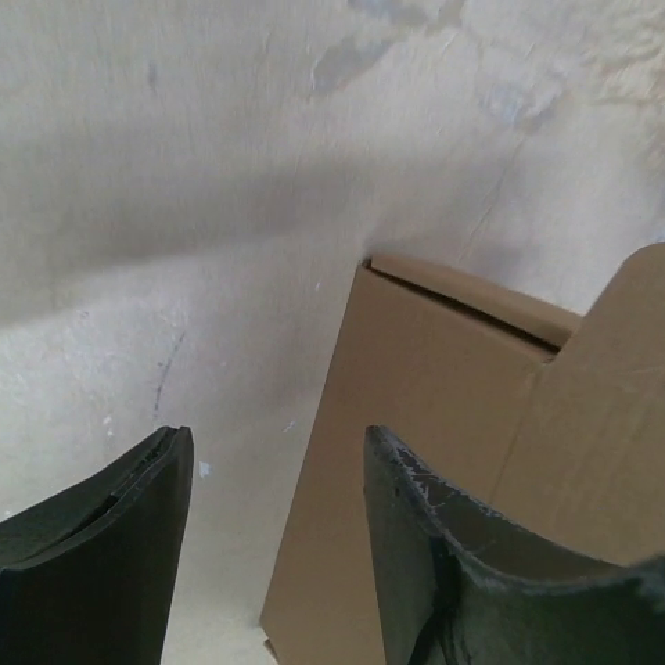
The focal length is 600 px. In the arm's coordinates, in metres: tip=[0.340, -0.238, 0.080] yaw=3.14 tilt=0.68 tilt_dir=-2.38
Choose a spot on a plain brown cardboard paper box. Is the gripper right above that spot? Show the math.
Plain brown cardboard paper box: pixel (601, 435)
Where the gripper would land: (183, 346)
Gap right in the image ~ 0.065 m
Gap up in the image ~ 0.005 m (measured parallel to the ground, though from here the point appears below the landing spot)
Image right, in the arm's axes = (cos(yaw), sin(yaw)) = (cos(3.14), sin(3.14)) = (-1.000, 0.002)
Image up, in the arm's axes = (-sin(yaw), cos(yaw)) = (-0.002, -1.000)
Move = gap right * image right + gap up * image up = 0.065 * (-1.000, 0.002) + 0.005 * (-0.002, -1.000) = (-0.065, -0.005) m
Goal = tip + move = (0.340, -0.238) + (-0.065, -0.005) = (0.275, -0.243) m
Distance to move = sqrt((-0.065)**2 + (-0.005)**2) = 0.065 m
Lined up (within 0.02 m)? 0.065 >= 0.02, so no
